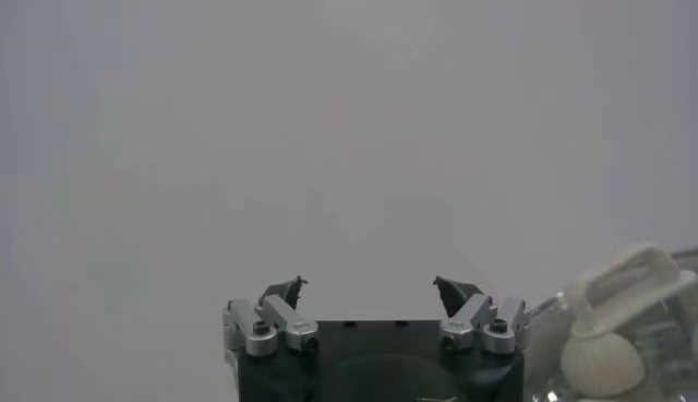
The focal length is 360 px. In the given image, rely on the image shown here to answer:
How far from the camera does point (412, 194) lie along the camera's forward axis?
49.1 centimetres

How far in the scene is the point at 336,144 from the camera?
1.600 ft

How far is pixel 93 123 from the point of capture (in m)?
0.474

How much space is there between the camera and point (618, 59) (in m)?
0.500

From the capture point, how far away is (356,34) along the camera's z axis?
0.487 m

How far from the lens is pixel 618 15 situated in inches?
19.50

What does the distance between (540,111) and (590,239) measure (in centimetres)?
19.4

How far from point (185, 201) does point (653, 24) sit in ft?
2.310

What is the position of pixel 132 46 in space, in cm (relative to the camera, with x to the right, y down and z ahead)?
(-29.3, -20.8, 47.6)

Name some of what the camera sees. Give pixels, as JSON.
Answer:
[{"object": "baozi", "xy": [602, 361]}, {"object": "lid handle", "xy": [633, 287]}]

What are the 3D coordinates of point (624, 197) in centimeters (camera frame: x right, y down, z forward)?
(39.4, -0.7, 51.1)

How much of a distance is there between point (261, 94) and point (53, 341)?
1.412ft

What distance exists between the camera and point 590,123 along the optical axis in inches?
19.52

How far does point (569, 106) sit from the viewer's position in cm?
49.0

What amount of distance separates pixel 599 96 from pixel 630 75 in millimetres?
62
